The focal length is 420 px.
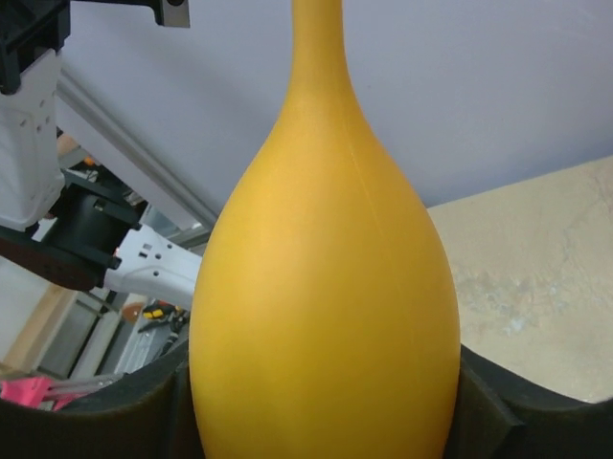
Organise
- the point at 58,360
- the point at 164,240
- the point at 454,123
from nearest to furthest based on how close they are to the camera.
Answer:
the point at 164,240, the point at 454,123, the point at 58,360

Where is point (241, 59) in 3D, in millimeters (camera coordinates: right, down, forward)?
(-87, -231, 573)

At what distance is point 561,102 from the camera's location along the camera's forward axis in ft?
1.751

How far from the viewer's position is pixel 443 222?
643 mm

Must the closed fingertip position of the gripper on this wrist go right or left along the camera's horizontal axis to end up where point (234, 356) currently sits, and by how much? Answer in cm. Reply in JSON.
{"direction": "left", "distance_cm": 2.0}

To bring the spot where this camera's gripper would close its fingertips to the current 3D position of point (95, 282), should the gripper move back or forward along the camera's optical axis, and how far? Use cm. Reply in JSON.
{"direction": "forward", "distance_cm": 25.7}

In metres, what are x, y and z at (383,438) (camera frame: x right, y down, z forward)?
(0.014, 0.039, 0.076)

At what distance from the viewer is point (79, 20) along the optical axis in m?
0.576

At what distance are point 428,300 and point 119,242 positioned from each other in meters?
0.402

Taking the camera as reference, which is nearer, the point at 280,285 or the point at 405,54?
the point at 280,285

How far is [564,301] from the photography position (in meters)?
0.463

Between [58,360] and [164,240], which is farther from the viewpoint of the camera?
[58,360]

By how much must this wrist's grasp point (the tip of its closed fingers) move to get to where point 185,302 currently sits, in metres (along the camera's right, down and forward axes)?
(-0.132, 0.039, 0.294)

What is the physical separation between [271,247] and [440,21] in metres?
0.514

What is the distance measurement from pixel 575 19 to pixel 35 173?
1.885 feet

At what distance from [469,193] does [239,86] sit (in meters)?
0.400

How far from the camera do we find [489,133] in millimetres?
588

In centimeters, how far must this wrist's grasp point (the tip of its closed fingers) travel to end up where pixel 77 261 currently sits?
32.8

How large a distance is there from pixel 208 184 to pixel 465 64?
0.475 metres

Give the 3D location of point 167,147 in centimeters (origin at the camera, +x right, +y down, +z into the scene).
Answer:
(-23.5, -13.8, 71.8)

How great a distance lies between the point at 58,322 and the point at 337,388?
2.859m

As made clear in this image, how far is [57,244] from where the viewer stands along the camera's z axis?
39.0 cm

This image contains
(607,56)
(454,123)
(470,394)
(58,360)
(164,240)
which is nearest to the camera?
(470,394)

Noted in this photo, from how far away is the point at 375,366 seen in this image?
7.4 cm

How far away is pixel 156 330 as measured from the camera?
34.65 inches

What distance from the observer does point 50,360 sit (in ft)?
8.040

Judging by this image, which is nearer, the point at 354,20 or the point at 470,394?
the point at 470,394
